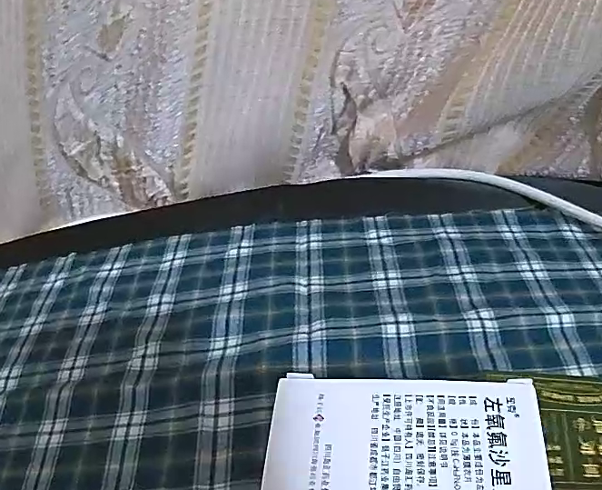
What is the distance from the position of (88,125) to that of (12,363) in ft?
0.491

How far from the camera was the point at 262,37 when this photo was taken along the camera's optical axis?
304 mm

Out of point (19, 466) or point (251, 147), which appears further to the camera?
point (251, 147)

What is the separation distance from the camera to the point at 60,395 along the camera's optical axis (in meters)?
0.234

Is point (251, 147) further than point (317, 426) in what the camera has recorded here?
Yes

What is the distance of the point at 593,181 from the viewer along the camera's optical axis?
338 mm

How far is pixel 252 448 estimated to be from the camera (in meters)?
0.197

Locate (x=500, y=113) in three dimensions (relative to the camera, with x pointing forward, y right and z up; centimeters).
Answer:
(31.1, 11.2, 8.3)

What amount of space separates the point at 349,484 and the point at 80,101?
29.4 centimetres

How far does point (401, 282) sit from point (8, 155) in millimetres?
264

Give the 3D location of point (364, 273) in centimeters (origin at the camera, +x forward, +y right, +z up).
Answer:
(28.4, 3.2, -1.4)

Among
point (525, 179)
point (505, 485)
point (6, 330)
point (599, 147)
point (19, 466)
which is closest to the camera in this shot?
point (505, 485)

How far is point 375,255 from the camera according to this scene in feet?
0.969

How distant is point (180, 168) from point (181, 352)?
152 millimetres

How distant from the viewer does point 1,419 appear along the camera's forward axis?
0.226m

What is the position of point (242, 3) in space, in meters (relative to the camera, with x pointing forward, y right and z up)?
(0.294, -0.037, 0.138)

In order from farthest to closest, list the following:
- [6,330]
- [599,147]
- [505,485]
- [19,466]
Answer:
[599,147] → [6,330] → [19,466] → [505,485]

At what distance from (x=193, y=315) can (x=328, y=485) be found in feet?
0.562

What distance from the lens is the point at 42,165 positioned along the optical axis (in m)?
0.342

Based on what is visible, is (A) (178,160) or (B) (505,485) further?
(A) (178,160)

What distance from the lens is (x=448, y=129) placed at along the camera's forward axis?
0.323 metres

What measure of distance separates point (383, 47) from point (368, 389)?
0.755ft

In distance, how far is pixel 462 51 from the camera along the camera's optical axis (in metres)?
0.298
